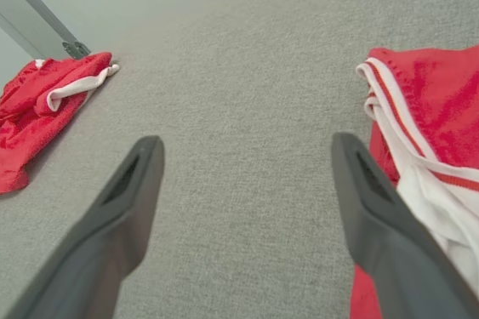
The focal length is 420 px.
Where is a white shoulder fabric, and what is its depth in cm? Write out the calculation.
Location: (84, 84)
Edge pixels: (47, 104), (117, 64)
Size in pixels = √((117 - 47)² + (104 - 64)²) = 81 px
Physical size ≈ 9.2 cm
Depth = focal length · physical size / size in pixels = 420 · 9.2 / 81 = 47.7 cm
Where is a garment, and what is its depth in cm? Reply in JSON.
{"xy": [43, 97], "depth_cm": 49.3}
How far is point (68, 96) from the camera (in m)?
0.489
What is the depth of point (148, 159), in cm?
9.6
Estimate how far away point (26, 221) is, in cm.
39.2
